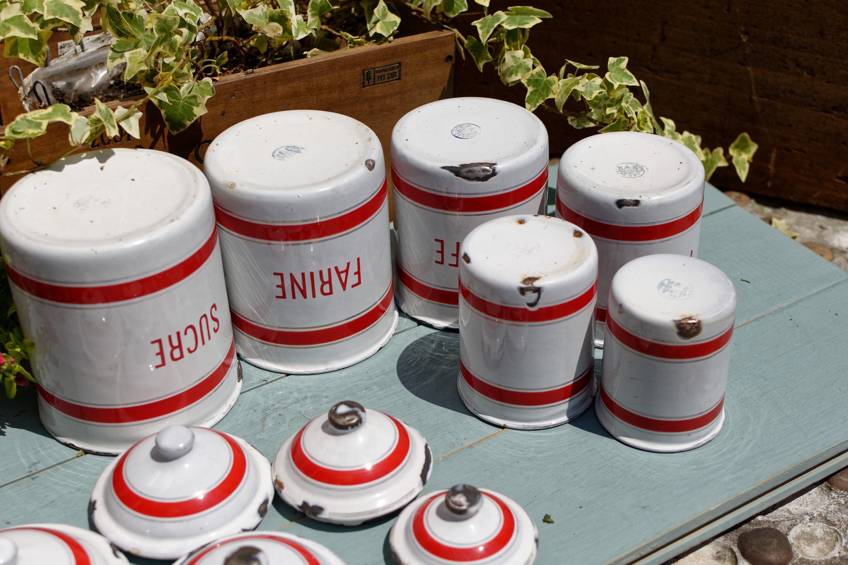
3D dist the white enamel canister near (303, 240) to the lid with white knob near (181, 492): 0.21 m.
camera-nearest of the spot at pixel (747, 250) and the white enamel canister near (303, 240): The white enamel canister near (303, 240).
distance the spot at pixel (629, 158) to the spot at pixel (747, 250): 0.21 m.
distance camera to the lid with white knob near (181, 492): 0.88 m.
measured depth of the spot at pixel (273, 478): 0.93 m.
